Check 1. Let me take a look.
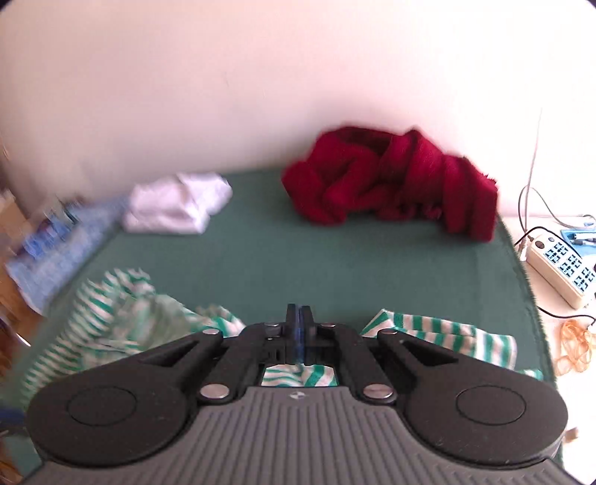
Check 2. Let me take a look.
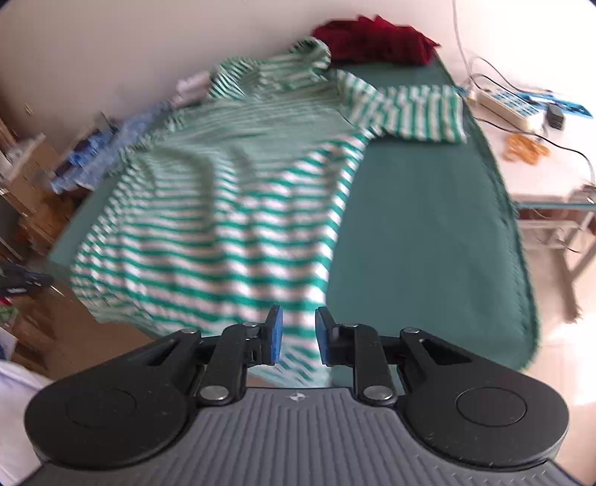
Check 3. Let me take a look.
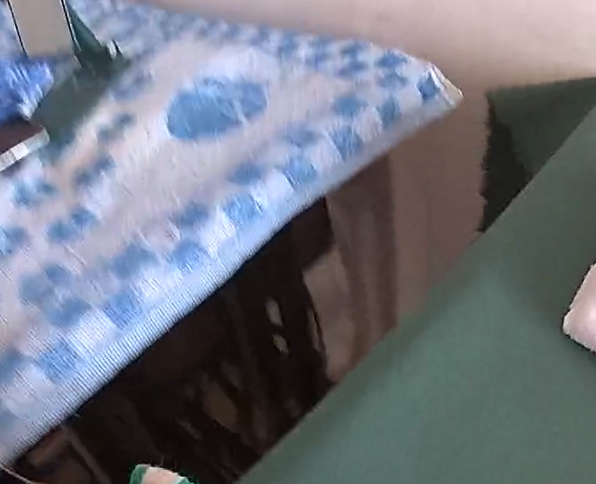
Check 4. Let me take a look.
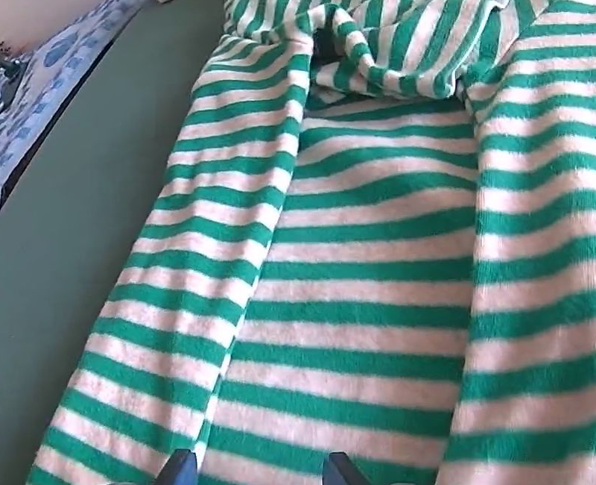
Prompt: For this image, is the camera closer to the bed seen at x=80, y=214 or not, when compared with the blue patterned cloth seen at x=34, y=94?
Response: Yes.

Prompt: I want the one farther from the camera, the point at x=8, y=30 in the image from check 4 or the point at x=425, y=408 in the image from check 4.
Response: The point at x=8, y=30 in the image from check 4.

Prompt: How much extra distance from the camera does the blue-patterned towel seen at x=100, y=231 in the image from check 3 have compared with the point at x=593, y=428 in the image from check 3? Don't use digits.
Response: Fifteen centimetres.

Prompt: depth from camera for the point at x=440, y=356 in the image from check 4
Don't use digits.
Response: Seventeen centimetres.

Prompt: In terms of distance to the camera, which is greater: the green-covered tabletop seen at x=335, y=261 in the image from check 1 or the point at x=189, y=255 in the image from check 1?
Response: The point at x=189, y=255 in the image from check 1.

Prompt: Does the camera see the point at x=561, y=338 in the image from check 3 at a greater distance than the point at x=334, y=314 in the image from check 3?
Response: No.

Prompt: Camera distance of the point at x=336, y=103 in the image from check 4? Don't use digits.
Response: Twenty-eight centimetres.

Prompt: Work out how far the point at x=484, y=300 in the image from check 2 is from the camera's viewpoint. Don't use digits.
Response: Seventeen centimetres.

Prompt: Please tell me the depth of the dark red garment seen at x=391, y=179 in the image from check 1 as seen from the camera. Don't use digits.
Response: Thirty-four centimetres.

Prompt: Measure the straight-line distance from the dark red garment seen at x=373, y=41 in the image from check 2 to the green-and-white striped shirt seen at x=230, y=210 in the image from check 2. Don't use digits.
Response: Forty-seven centimetres.

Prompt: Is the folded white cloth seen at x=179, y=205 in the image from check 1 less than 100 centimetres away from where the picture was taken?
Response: Yes.

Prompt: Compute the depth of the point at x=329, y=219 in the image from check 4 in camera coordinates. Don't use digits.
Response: Twenty-three centimetres.

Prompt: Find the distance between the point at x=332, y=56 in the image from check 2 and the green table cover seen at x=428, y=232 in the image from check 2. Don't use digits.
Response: Forty-nine centimetres.

